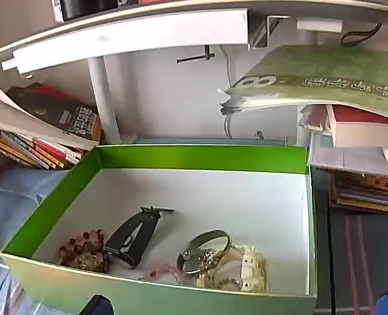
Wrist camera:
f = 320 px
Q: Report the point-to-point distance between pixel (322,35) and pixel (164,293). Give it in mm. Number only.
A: 392
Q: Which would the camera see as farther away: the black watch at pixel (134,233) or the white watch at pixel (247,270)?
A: black watch
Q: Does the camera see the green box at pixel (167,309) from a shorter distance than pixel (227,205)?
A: Yes.
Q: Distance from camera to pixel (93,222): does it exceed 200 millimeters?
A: Yes.
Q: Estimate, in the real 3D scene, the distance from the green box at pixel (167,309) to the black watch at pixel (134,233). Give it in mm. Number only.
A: 123
